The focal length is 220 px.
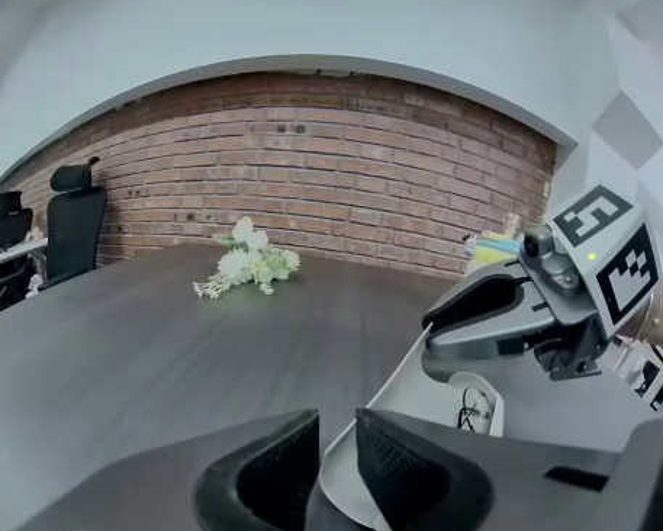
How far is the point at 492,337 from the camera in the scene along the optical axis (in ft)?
0.42

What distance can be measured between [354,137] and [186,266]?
686 mm

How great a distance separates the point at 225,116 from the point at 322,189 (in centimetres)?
50.2

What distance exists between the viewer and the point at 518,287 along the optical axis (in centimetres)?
14.4

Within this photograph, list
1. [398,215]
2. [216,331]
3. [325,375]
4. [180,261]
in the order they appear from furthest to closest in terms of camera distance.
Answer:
[398,215]
[180,261]
[216,331]
[325,375]

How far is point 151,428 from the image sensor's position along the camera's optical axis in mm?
104

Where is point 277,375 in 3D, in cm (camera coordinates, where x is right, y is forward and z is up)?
(-5.2, 18.6, -10.2)

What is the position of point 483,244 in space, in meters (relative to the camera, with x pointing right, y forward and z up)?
(0.280, 0.361, 0.048)

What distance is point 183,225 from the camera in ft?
2.89

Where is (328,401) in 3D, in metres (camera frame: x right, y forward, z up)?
(-0.003, 0.162, -0.114)

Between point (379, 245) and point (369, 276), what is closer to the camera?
point (369, 276)

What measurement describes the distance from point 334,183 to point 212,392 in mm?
772

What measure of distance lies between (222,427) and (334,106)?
0.94 metres

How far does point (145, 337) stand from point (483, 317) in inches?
13.58

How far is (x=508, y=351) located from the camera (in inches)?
4.87

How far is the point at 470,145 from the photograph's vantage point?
71.9 cm

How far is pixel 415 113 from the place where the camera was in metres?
0.72

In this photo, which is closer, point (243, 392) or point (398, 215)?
point (243, 392)

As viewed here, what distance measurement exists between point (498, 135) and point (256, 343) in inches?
41.84

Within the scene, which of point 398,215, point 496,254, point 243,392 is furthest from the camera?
point 398,215

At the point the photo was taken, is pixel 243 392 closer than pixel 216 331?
Yes

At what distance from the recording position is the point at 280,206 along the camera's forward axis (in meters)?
0.83

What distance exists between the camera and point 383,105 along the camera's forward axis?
0.72 metres
